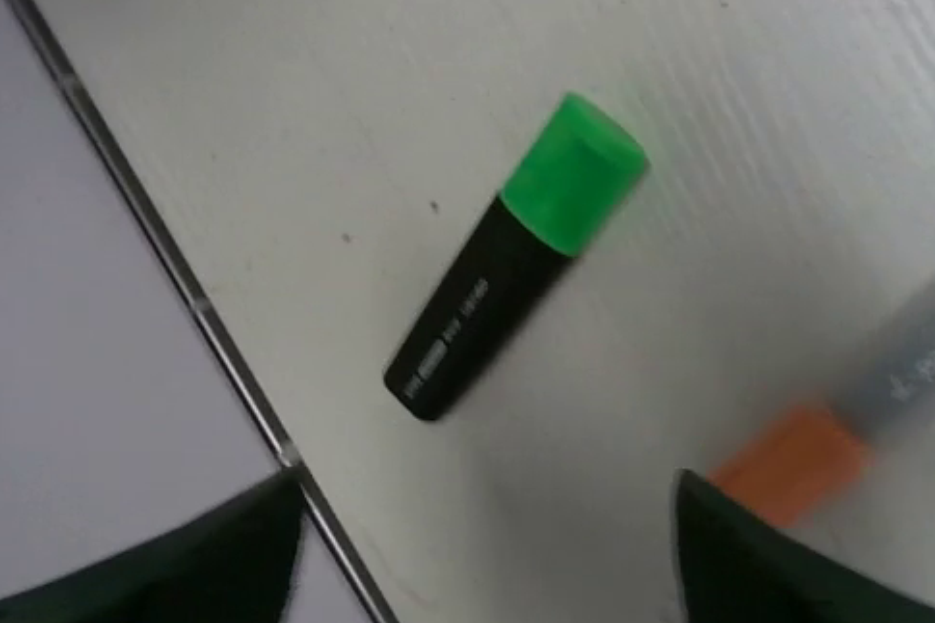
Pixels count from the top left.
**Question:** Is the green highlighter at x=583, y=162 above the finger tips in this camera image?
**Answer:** yes

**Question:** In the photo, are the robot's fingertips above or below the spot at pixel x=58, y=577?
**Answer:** above

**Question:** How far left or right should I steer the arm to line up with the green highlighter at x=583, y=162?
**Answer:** 2 cm to the right

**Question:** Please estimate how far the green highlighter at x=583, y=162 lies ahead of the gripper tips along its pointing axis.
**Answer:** 8 cm

